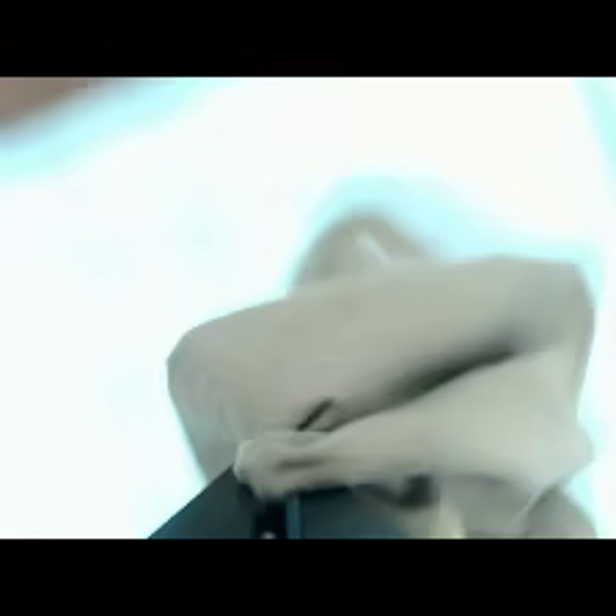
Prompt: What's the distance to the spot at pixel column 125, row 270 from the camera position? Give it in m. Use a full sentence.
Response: In this image, the depth of the spot at pixel column 125, row 270 is roughly 0.430 m.

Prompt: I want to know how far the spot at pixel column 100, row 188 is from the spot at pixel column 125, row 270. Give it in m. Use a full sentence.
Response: The segment joining the spot at pixel column 100, row 188 and the spot at pixel column 125, row 270 has a length of 0.066 m.

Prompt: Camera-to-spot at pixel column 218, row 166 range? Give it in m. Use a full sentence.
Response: The spot at pixel column 218, row 166 is at a depth of 0.436 m.

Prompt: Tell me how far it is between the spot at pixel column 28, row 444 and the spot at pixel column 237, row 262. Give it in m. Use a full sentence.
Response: The real-world distance between the spot at pixel column 28, row 444 and the spot at pixel column 237, row 262 is approximately 0.191 m.

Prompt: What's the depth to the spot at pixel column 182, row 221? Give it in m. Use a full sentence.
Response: The estimated depth of the spot at pixel column 182, row 221 from the camera is 0.432 m.

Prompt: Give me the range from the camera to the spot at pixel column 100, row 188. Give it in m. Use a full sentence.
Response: Relative to the camera, the spot at pixel column 100, row 188 sits at a depth of 0.447 m.

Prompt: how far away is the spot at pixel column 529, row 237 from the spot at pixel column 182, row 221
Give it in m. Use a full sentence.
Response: The estimated distance from the spot at pixel column 529, row 237 to the spot at pixel column 182, row 221 is 0.226 m.

